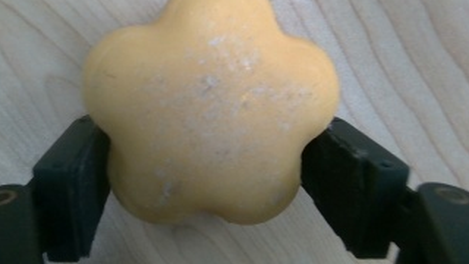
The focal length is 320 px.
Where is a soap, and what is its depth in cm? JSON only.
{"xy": [211, 97], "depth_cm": 6.7}
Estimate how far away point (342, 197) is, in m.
0.074
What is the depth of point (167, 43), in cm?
6.6
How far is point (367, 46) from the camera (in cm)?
10.9
